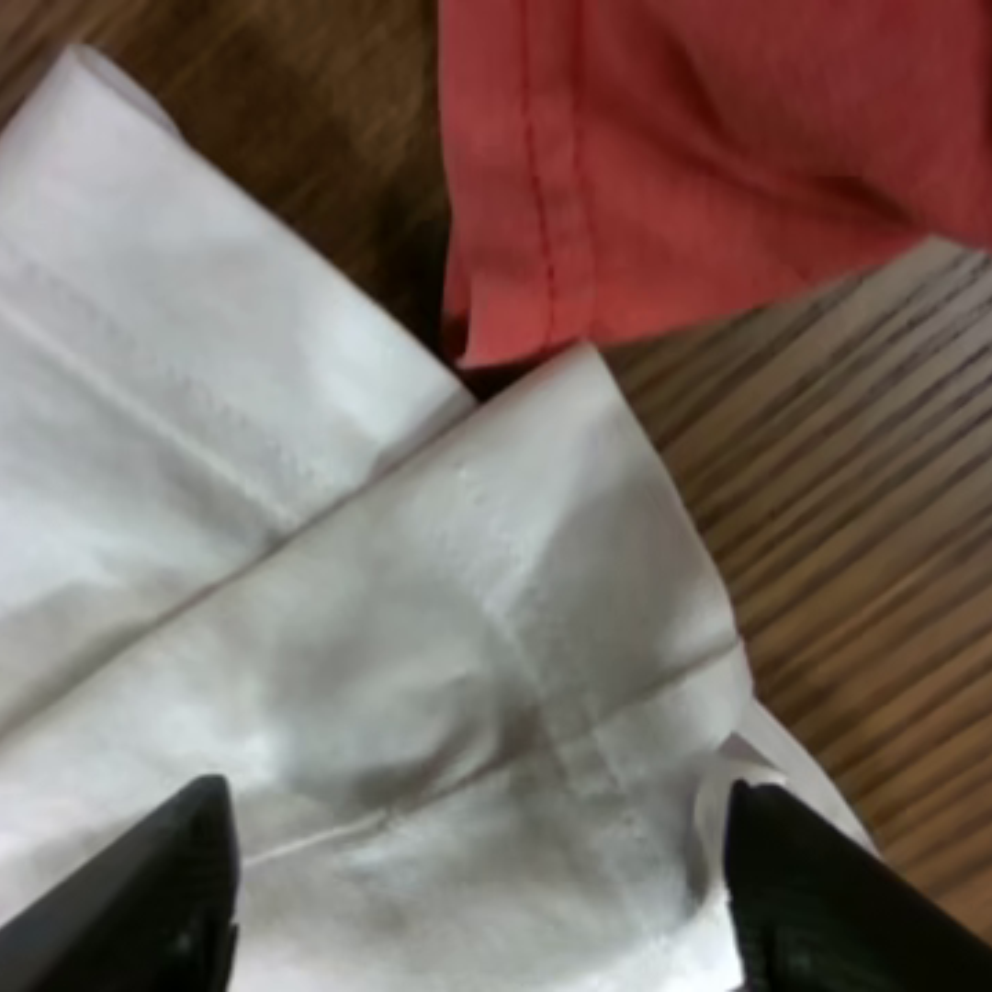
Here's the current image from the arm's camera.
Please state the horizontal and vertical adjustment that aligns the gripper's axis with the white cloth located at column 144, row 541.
4.3 cm left and 2.1 cm up
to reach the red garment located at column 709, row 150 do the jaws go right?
yes
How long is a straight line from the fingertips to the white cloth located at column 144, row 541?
roughly 5.3 cm
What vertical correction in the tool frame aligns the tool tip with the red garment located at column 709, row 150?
6.5 cm up
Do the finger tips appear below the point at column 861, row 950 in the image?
no
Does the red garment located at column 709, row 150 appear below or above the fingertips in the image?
above
